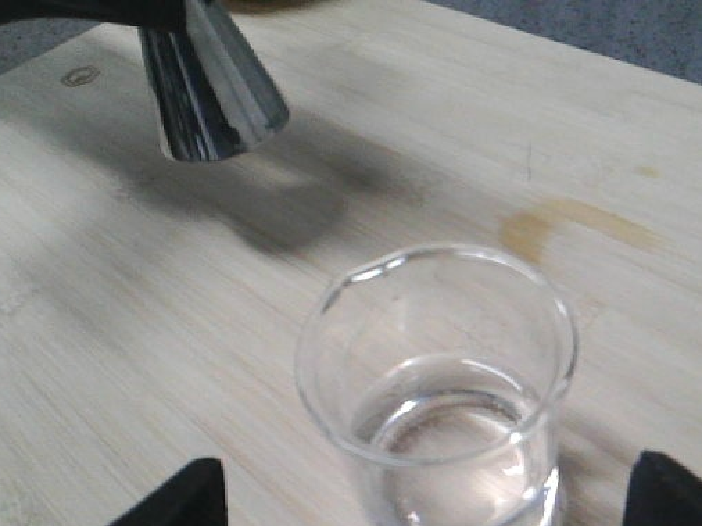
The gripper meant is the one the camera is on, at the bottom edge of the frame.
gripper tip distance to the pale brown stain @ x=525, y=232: 12.4 cm
